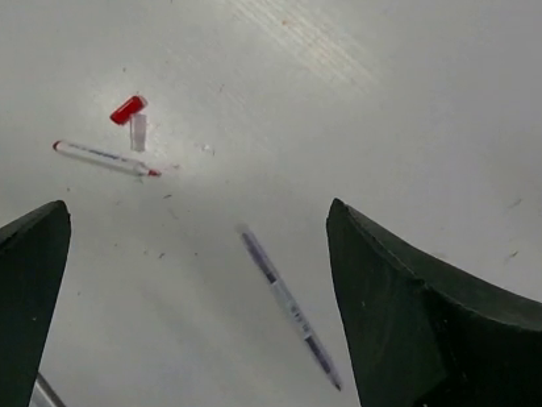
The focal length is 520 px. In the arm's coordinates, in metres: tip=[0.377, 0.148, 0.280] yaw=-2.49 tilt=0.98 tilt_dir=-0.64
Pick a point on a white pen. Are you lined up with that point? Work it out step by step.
White pen: pixel (70, 149)
Spot straight below the gripper: (343, 191)
Offset right in the image ≈ -0.253 m
Offset up in the image ≈ 0.037 m
Image right, in the arm's axes = (cos(yaw), sin(yaw)) = (cos(-2.49), sin(-2.49)) = (-0.795, -0.606)
Image up, in the arm's axes = (-sin(yaw), cos(yaw)) = (0.606, -0.795)
Move = offset right × image right + offset up × image up = -0.253 × (-0.795, -0.606) + 0.037 × (0.606, -0.795) = (0.224, 0.124) m
Goal = tip + move = (0.377, 0.148) + (0.224, 0.124) = (0.601, 0.272) m
Distance to move = √(0.224² + 0.124²) = 0.256 m
Lined up (within 0.02 m)? 0.256 ≥ 0.02, so no
